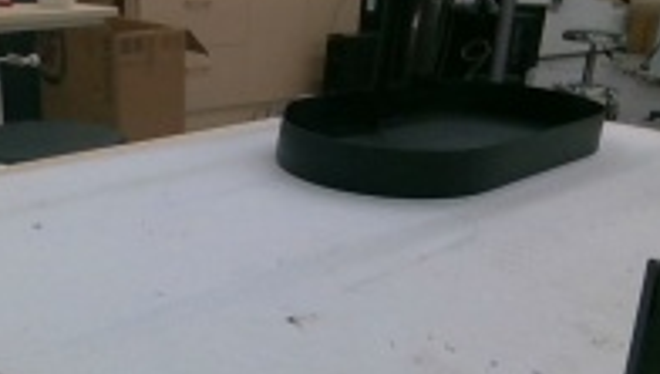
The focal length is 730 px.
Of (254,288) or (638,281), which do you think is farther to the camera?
(638,281)

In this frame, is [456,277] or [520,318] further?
[456,277]

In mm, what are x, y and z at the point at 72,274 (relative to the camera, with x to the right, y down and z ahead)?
(-114, 38, 308)

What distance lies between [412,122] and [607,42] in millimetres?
3956

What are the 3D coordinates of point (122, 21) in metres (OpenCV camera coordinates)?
(-0.688, -0.547, 2.387)

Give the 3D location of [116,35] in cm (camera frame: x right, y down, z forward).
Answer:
(-67.1, -47.5, 225.0)

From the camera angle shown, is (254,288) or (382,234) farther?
(382,234)

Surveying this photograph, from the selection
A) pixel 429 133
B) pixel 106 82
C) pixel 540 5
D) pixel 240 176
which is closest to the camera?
pixel 240 176

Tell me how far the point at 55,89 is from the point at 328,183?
7.427 ft

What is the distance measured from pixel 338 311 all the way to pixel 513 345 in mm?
67

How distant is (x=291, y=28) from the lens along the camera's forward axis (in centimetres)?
347.3

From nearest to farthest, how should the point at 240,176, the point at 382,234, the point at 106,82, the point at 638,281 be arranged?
the point at 638,281 → the point at 382,234 → the point at 240,176 → the point at 106,82

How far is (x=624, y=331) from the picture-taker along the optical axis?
308 mm

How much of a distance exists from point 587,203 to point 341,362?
0.849 ft

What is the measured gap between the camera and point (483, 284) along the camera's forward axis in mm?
338

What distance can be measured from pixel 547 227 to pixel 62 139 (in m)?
1.06

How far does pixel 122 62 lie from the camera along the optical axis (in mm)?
2286

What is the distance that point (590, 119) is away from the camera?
0.57m

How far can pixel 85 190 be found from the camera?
0.42 metres

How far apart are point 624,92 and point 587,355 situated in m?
4.37

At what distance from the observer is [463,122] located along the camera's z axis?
0.67 meters

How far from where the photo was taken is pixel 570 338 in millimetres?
297

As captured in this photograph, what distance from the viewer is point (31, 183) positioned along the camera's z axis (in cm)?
42.5
